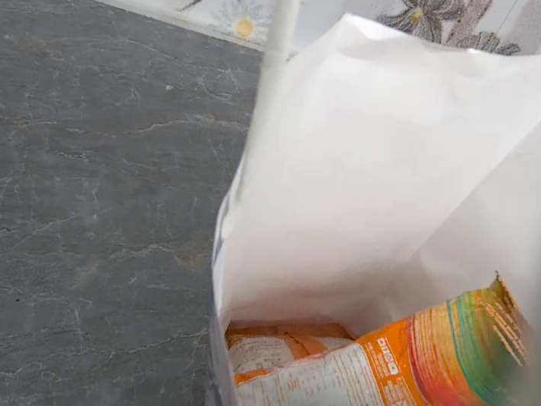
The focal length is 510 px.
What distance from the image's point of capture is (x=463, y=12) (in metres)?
0.572

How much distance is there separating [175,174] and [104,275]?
4.20 inches

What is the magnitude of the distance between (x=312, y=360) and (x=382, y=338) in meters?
0.033

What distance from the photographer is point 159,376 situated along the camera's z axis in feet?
1.110

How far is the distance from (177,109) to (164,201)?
10.3 centimetres

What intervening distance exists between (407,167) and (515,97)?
0.154 ft

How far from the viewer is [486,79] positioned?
0.167m

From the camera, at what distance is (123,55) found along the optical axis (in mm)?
507

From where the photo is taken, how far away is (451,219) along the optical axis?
0.815ft

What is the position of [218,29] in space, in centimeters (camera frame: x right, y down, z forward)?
(-5.9, -19.1, 60.2)

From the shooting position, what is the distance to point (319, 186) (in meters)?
0.205

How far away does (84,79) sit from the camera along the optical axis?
47.6cm

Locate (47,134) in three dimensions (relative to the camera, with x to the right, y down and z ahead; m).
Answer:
(-0.183, -0.053, 0.430)

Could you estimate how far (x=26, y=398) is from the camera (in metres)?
0.312

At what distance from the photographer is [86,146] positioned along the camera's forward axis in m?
0.433

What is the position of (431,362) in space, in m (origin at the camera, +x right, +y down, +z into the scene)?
(0.072, 0.066, 0.219)

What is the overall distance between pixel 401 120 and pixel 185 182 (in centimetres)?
28.6
